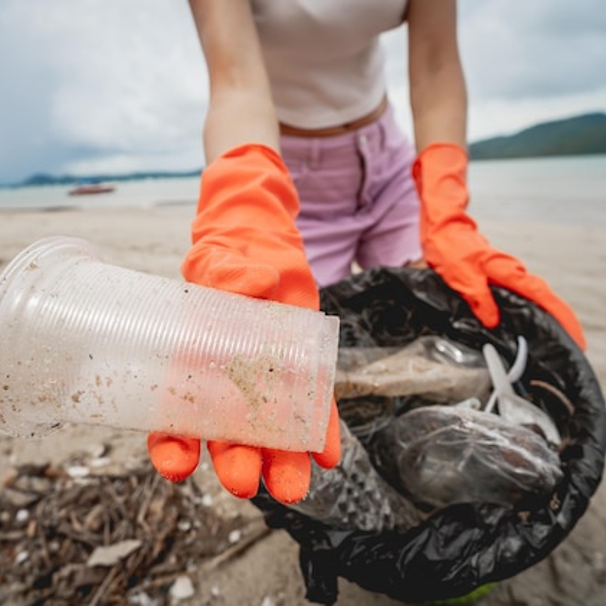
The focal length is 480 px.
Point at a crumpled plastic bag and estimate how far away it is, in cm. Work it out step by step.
Position in the image: (464, 458)
Edges: (370, 448), (560, 468)
Size in pixels = sqrt((560 - 370)^2 + (468 - 448)^2) = 191 px
True size ≈ 13.5 cm
Depth = focal length * true size / size in pixels = 480 * 13.5 / 191 = 33.9 cm
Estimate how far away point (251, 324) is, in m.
0.250
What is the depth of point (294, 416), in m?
0.242
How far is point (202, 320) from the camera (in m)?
0.246
